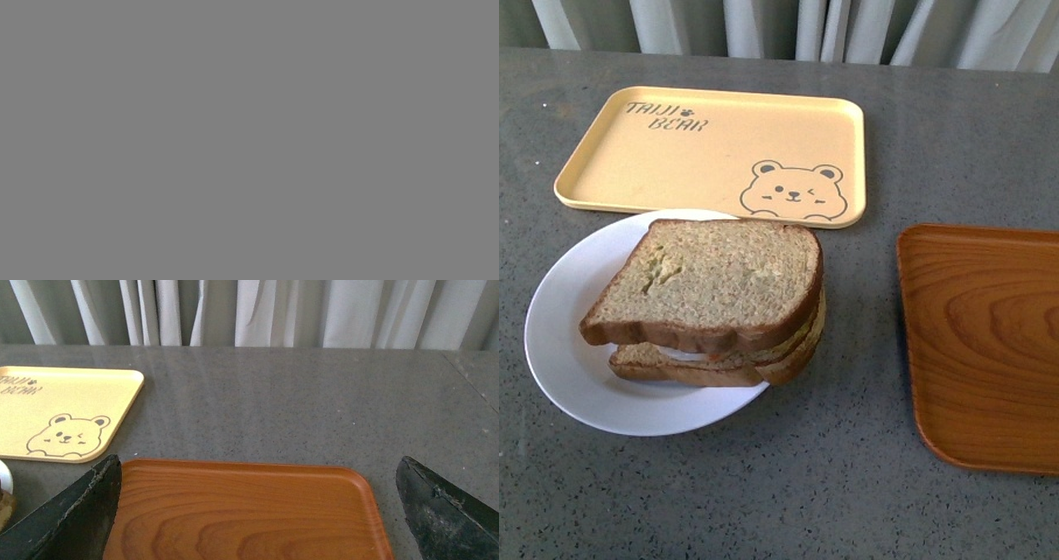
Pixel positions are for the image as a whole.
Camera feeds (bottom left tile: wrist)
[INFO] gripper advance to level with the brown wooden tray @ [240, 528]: 15.0 centimetres
